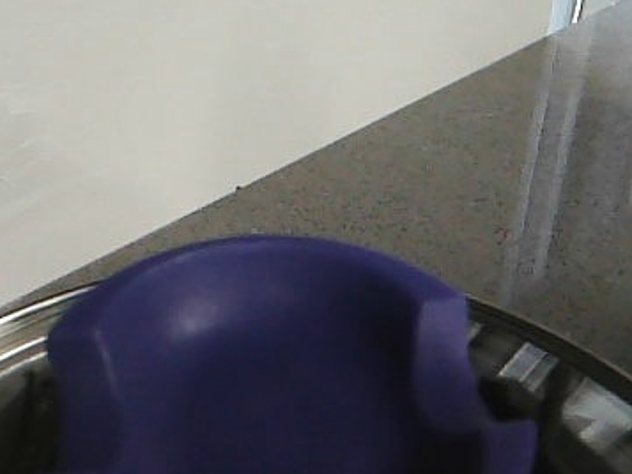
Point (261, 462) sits 4 inches from the camera.
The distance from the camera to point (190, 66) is 18 inches.
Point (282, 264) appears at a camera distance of 5 inches.
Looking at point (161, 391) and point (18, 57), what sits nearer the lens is point (161, 391).
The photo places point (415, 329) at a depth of 5 inches.
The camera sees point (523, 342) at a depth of 7 inches.
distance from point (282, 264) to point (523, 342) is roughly 3 inches
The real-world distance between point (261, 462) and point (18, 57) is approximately 12 inches.
